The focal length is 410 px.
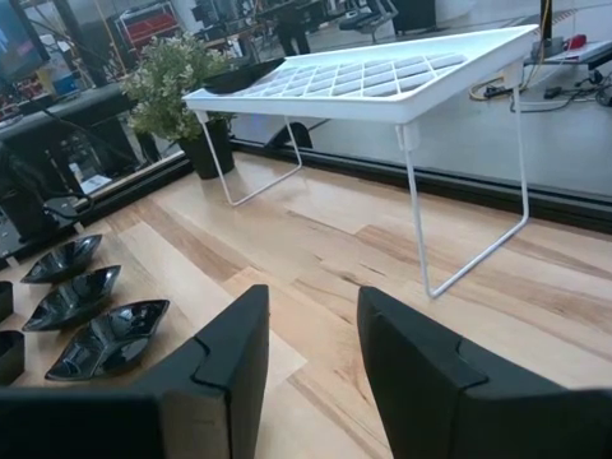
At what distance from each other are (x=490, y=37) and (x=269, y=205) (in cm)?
31.0

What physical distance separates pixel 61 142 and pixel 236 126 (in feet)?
2.185

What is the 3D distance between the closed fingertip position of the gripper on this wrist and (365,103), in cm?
17.9

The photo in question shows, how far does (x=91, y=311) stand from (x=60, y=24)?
1.438m

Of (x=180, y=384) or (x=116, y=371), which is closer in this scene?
(x=180, y=384)

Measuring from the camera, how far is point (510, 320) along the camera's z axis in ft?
0.916

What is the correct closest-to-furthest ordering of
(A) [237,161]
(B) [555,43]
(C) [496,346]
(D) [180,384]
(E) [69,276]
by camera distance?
(D) [180,384], (C) [496,346], (E) [69,276], (A) [237,161], (B) [555,43]

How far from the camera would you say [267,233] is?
46.8cm

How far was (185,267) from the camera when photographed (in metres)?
0.451

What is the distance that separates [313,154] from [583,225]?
13.75 inches

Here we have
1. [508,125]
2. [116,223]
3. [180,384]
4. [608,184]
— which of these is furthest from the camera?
[508,125]

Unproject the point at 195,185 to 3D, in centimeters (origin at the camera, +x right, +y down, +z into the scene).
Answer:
(-18.6, -7.4, 68.2)

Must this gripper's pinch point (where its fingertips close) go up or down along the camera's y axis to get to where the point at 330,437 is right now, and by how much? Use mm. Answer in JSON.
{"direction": "down", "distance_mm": 101}

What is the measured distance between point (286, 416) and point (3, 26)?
1.137 meters

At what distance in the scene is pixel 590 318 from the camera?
0.267m

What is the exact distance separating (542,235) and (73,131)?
1.186m

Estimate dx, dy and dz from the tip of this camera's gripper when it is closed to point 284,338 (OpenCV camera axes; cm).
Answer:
(-1.9, 6.5, 20.7)

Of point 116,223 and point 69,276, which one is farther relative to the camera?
point 116,223

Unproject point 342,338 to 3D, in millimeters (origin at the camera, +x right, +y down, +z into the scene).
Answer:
(26, 79, 302)

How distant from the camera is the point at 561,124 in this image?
8.669 ft

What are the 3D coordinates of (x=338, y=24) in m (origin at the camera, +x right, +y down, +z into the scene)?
(0.293, -1.896, 3.863)

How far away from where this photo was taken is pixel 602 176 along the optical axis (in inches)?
80.01

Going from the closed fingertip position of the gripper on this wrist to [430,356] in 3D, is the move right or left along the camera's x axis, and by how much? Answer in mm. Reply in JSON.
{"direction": "right", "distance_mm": 18}

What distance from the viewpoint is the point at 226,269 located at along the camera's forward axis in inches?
16.66

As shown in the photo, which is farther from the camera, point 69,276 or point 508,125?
point 508,125

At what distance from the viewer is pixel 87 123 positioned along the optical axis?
44.66 inches

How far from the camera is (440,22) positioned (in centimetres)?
379.6
